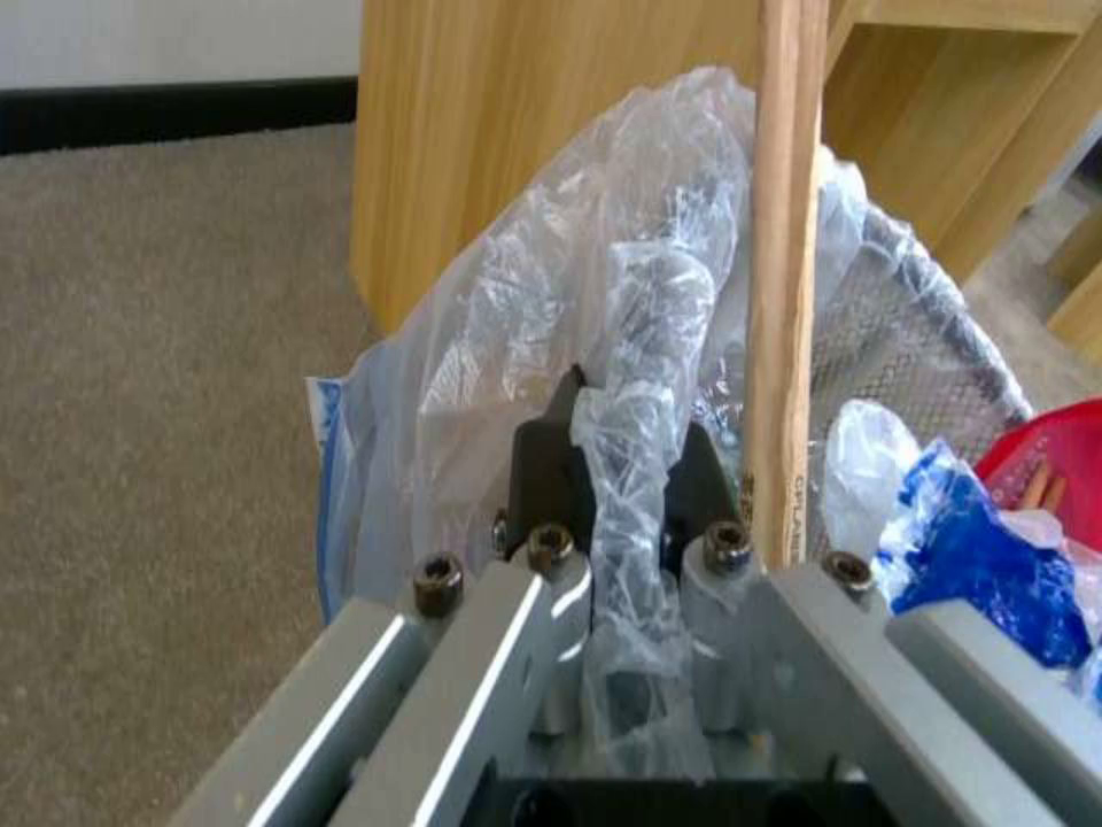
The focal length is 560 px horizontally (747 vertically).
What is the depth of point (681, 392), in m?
0.122
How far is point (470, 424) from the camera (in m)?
0.153
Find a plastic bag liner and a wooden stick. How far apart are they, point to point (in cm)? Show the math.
Plastic bag liner: at (614, 268), depth ~ 13.4 cm
Wooden stick: at (793, 76), depth ~ 12.4 cm
Offset across the image ~ 4.9 cm
Depth offset = 13.4 - 12.4 = 1.0 cm
Total distance = sqrt(offset across the image**2 + depth offset**2) = sqrt(4.9**2 + 1.0**2) = 5.0 cm
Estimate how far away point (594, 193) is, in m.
0.155
